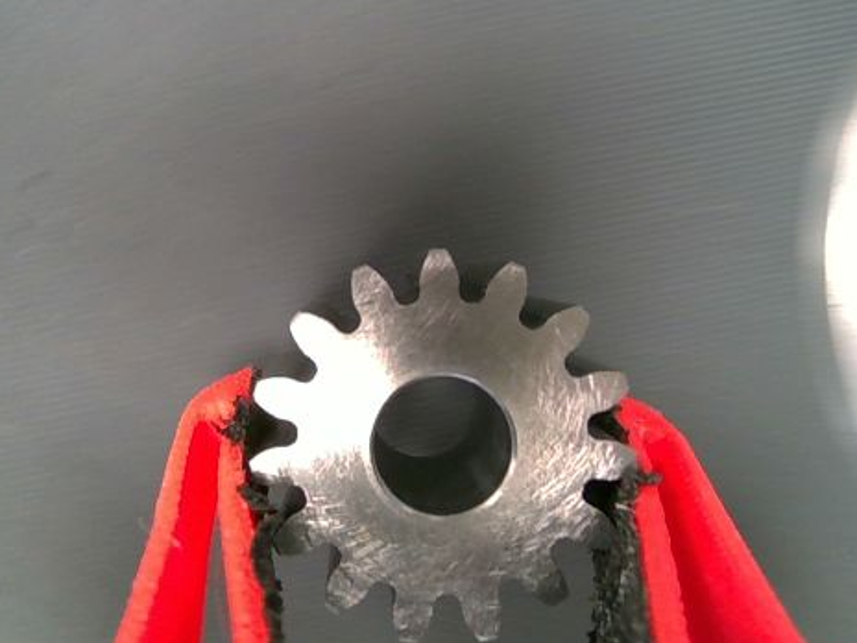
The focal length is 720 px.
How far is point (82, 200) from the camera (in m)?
0.106
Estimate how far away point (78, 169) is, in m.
0.106
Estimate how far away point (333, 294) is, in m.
0.105
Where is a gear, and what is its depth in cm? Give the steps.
Position in the image: (396, 536)
Opposite edges: (348, 606), (525, 273)
Size in the image = sqrt((525 - 348)**2 + (606 - 273)**2) = 377 px
True size ~ 4.1 cm
Depth = focal length * true size / size in the image = 720 * 4.1 / 377 = 7.8 cm
